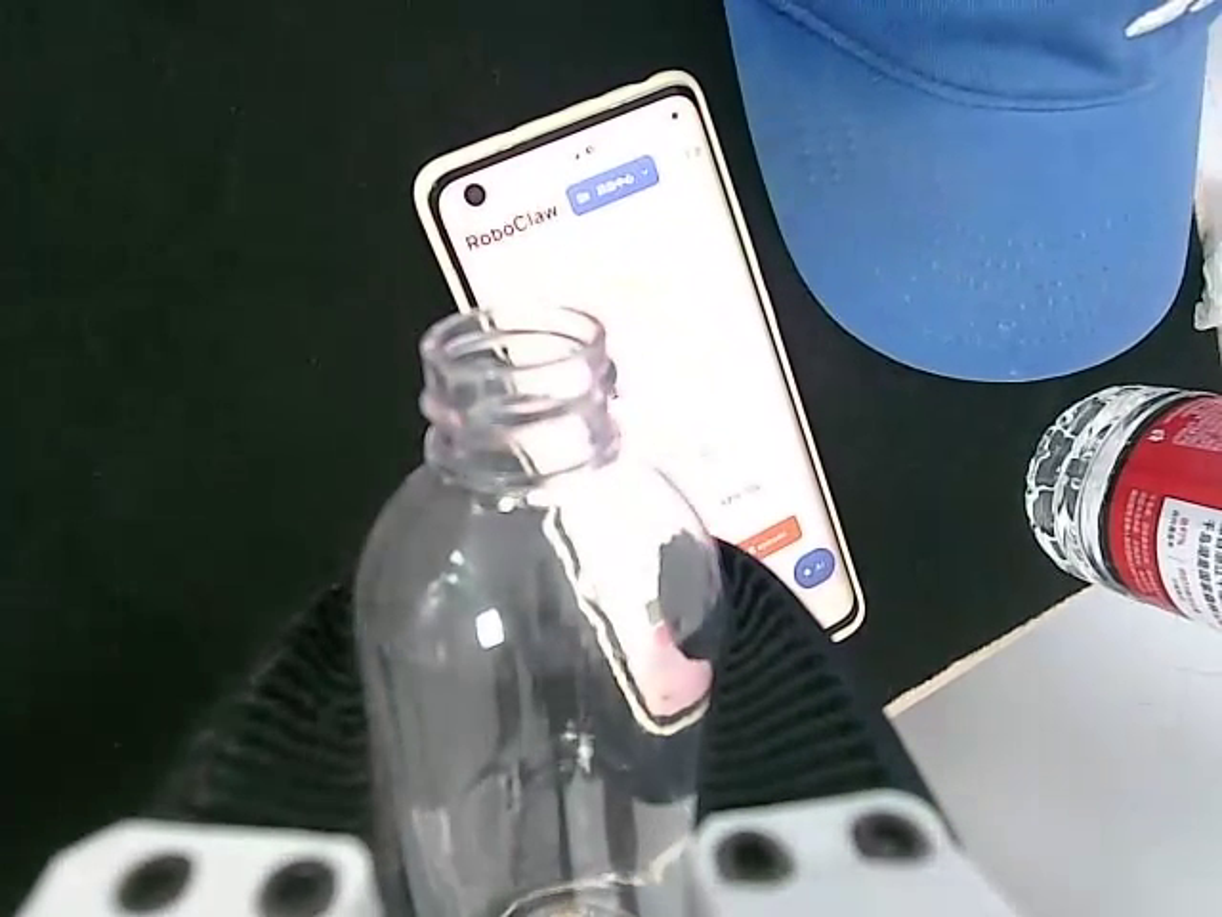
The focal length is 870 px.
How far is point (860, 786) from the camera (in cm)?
8.4
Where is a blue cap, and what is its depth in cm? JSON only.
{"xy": [978, 163], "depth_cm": 22.0}
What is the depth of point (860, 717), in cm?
9.3
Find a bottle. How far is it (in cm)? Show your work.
Location: (1127, 469)
Edges: (1123, 386), (1123, 591)
Span in the image = 591 − 386 = 205 px
True span ≈ 6.1 cm
Distance = focal length × true span / span in the image = 870 × 6.1 / 205 = 25.9 cm
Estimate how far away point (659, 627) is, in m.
0.11
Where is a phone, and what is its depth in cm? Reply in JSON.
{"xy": [600, 209], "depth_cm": 21.0}
